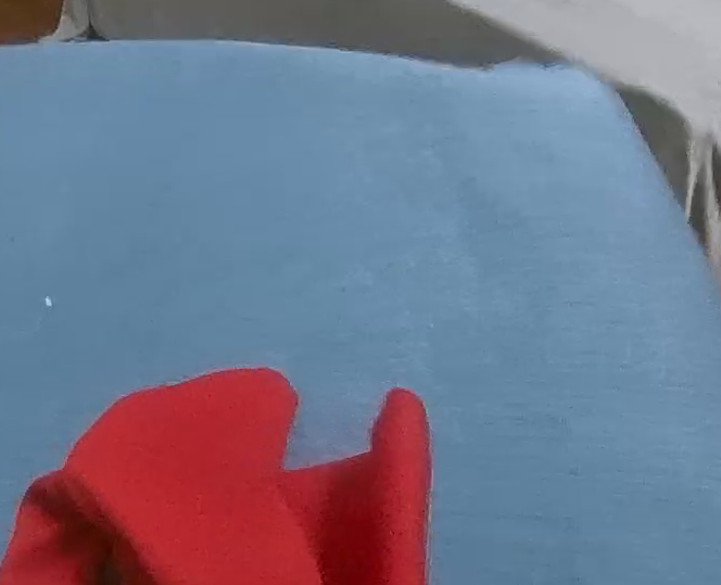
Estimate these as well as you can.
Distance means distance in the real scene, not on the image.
Input: How distant is the spot at pixel <87, 181> from the spot at pixel <153, 529>? No need to be exact.
Output: about 158 millimeters
Input: distance between the spot at pixel <534, 58> and the spot at pixel <654, 250>? No need to be exact.
Output: about 474 millimeters
Input: Which has the larger distance to the camera, the spot at pixel <87, 181> or the spot at pixel <153, 529>?
Output: the spot at pixel <87, 181>
Input: The spot at pixel <35, 361> is less than 300 millimeters from camera, true? (yes/no)
Output: yes
Input: Distance of the spot at pixel <534, 58> from the lens? No need to be exact.
Output: about 634 millimeters
